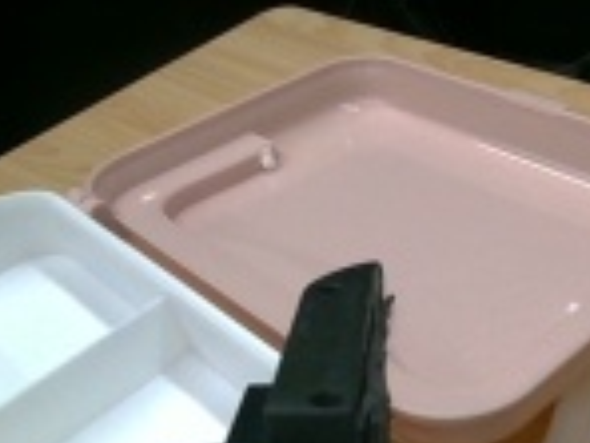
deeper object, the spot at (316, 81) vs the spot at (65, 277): The spot at (316, 81)
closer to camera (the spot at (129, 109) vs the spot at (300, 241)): The spot at (300, 241)
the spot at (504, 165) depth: 353 mm
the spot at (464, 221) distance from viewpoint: 329 mm
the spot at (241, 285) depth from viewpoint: 307 mm
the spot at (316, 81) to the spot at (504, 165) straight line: 106 mm
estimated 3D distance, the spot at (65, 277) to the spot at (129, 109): 379 mm
